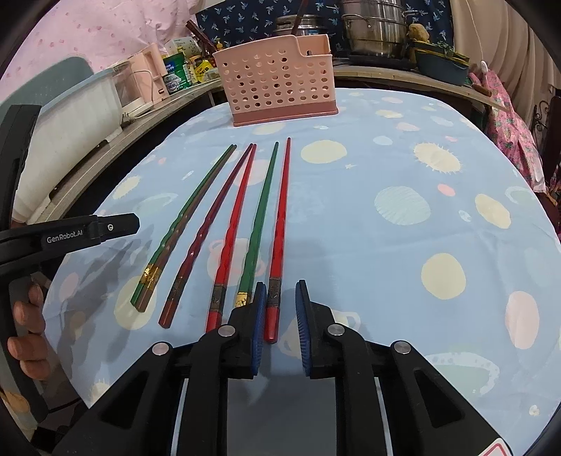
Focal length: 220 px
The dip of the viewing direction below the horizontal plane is 46°.
